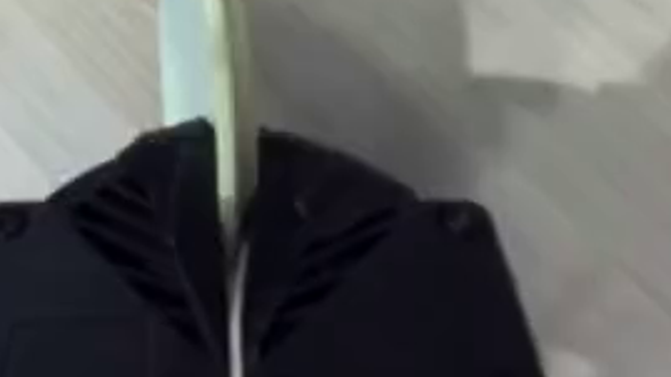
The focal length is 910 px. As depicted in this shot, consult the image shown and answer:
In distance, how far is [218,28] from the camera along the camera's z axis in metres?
0.18

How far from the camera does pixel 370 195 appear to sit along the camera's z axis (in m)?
0.16

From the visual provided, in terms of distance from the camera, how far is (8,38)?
0.34 meters

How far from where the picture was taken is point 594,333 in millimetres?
286

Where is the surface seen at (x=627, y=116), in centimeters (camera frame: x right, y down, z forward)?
(8.0, -2.1, 26.4)

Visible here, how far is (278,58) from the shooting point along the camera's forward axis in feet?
0.98

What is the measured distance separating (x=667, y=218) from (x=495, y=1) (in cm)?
7.7

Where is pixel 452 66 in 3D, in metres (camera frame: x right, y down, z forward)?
(0.035, -0.037, 0.278)

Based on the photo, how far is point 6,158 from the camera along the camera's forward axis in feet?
1.16

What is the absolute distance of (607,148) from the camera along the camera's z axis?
0.27 m

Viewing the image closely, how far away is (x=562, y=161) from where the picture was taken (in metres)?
0.27

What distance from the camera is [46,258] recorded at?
0.14 meters

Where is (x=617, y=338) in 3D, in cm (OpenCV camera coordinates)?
(8.1, 4.2, 28.4)

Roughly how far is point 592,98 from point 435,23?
4.9cm

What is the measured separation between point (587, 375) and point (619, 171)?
0.210 feet
